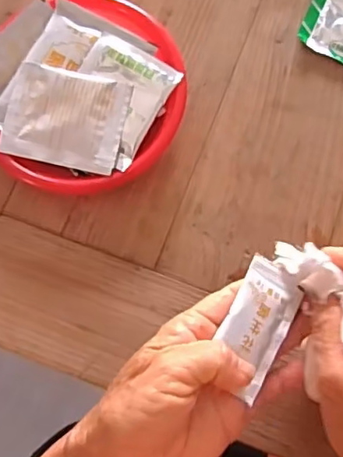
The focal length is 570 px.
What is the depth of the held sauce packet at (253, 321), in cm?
33.3
